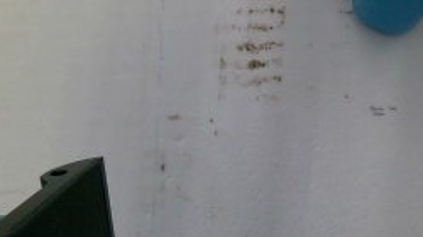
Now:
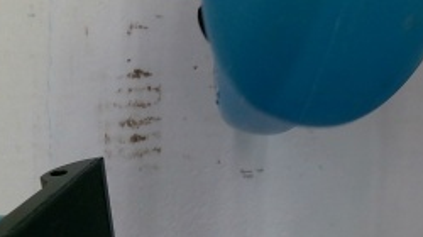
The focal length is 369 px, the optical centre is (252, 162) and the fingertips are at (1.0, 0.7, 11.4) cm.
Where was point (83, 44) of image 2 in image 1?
out of view
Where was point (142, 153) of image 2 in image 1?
[261, 81]
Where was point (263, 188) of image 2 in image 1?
[395, 129]
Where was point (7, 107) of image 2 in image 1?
[118, 25]
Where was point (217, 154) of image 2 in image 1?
[345, 87]
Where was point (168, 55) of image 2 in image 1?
out of view
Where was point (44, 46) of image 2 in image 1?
out of view
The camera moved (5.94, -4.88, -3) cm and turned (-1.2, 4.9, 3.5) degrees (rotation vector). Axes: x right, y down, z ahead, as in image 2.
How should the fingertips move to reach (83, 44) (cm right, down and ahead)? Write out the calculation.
Match in image 1: out of view, so can't triangulate
Depth ≈ 25.8 cm
Right of the camera = (x - centre x) * depth / focal length = (83 - 252) * 25.8 / 369 = -11.8 cm
Down from the camera = (y - centre y) * depth / focal length = (44 - 162) * 25.8 / 369 = -8.3 cm
From the fingertips = (right, down, depth) - fingertips = (-11.8, -8.3, 25.8) - (1.0, 0.7, 11.4) = (-12.8, -9.0, 14.4) cm
Between the fingers? no
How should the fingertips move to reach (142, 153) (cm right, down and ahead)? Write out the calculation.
Match in image 1: (261, 81)
Lens distortion: small
Corrected for the turn = (261, 81) rotated by (1.2, -4.9, -3.5) degrees = (224, 73)
Parallax in x = 224 - 142 = 82 px
Pixels from centre = 224 - 252 = -28 px
Depth = (focal length * move right - pixels from centre * move ahead) / parallax = (369 * 5.94 - (-28) * (-3)) / 82 = (2191.86 - 84) / 82 = 2107.86 / 82 = 25.7 cm
Right of the camera = (x - centre x) * depth / focal length = (142 - 252) * 25.7 / 369 = -7.7 cm
Down from the camera = (y - centre y) * depth / focal length = (153 - 162) * 25.7 / 369 = -0.6 cm
From the fingertips = (right, down, depth) - fingertips = (-7.7, -0.6, 25.7) - (1.0, 0.7, 11.4) = (-8.7, -1.3, 14.3) cm
Between the fingers? no
